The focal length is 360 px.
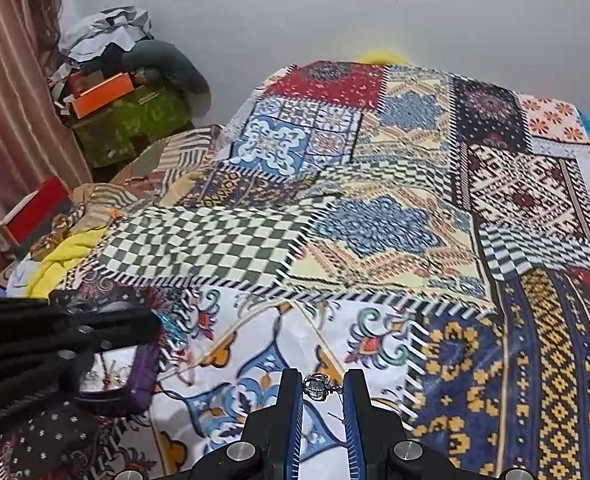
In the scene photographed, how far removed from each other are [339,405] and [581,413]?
156 mm

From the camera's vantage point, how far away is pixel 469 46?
1.13 metres

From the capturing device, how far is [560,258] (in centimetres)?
32.3

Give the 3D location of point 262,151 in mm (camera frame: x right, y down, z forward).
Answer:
(-57, -154, 614)

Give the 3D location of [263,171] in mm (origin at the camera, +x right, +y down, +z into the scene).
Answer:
(-53, -114, 596)

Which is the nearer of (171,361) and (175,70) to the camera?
(171,361)

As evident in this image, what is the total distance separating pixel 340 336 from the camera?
0.25 meters

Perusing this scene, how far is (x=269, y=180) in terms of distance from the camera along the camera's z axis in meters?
0.59

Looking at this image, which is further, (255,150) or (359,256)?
(255,150)

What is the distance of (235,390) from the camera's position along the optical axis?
9.73 inches

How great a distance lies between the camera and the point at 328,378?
0.23 m

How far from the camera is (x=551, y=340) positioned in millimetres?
180

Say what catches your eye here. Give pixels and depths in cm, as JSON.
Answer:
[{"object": "small silver charm", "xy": [316, 386], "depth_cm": 23.1}]

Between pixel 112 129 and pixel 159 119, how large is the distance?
0.787 ft

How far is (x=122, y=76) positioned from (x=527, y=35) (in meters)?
1.62

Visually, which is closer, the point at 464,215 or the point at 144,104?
the point at 464,215

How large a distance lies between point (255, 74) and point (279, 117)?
1.08 meters

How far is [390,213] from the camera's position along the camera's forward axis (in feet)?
1.28
